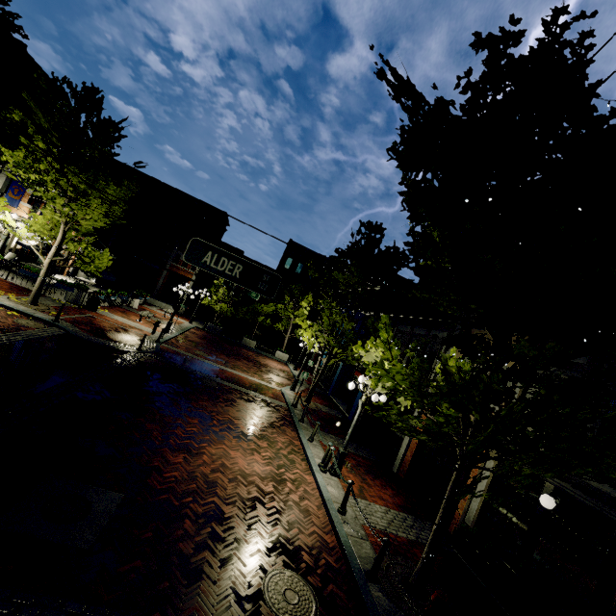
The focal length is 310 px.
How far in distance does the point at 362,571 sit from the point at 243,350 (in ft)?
75.6

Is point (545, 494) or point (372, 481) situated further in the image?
point (372, 481)

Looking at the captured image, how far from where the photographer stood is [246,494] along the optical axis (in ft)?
24.8

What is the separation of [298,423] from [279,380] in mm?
8178

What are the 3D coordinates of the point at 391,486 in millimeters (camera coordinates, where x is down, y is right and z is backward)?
(6662, 3106, -11492)

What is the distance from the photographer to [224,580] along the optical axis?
5059 millimetres

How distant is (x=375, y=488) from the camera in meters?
10.8

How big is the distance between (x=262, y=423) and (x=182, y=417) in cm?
348

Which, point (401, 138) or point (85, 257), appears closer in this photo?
point (401, 138)

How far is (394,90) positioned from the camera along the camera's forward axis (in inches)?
250

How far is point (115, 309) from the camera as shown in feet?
71.1

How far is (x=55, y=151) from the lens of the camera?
42.9 ft

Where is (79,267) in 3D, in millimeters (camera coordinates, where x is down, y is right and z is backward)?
(-1887, -10547, -14211)

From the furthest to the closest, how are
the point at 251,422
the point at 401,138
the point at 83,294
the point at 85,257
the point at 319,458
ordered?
the point at 83,294, the point at 85,257, the point at 251,422, the point at 319,458, the point at 401,138

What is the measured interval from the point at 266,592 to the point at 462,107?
888 centimetres

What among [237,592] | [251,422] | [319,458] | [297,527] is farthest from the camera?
[251,422]

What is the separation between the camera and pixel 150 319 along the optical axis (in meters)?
23.7

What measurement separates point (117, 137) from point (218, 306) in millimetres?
18345

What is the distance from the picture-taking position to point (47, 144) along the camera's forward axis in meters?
12.7

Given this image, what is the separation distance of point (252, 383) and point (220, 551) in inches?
498

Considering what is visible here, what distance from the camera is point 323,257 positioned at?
40.5 m

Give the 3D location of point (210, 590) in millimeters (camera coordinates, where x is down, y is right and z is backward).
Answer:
(4400, -1522, -4797)

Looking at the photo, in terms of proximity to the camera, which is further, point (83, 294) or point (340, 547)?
point (83, 294)
